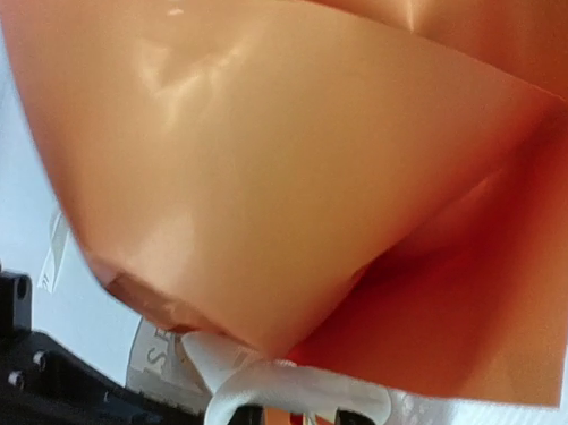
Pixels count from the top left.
est. distance the point at (311,376) to the point at (2,214) (inches) = 16
camera depth of the point at (251,273) (inches) = 3
lens-to-point at (163,370) distance (inches) = 5
the point at (10,400) camera depth (inches) = 3
